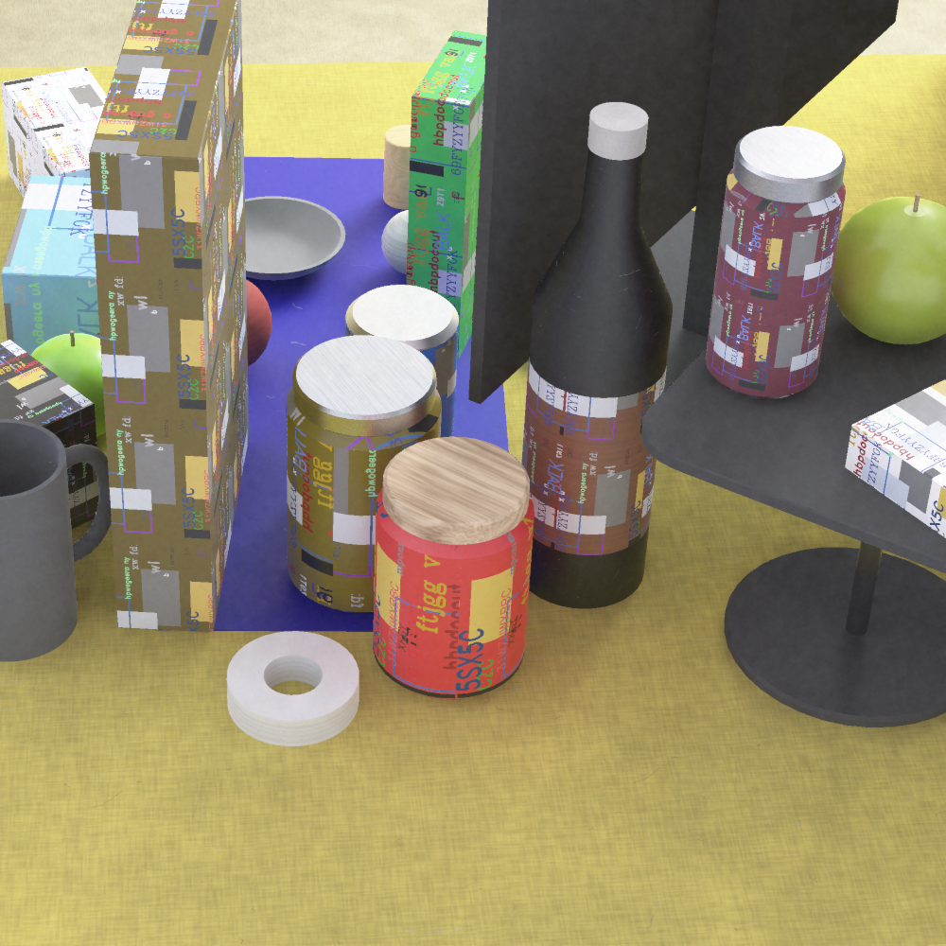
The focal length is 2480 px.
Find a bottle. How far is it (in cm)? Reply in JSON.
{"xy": [596, 381], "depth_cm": 132.7}
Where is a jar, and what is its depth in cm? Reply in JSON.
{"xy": [349, 457], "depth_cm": 133.8}
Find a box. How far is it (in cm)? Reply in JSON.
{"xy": [447, 175], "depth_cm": 153.2}
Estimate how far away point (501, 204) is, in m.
1.337
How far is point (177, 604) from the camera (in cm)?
138.2
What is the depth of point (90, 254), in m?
1.563
